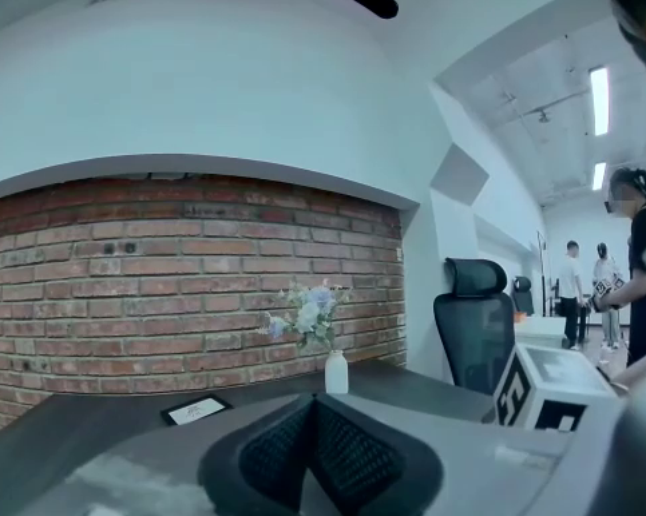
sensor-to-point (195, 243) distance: 53.6cm
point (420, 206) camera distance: 85.4cm
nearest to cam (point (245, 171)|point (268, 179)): point (245, 171)
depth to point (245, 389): 48.4cm
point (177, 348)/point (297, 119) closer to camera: point (177, 348)
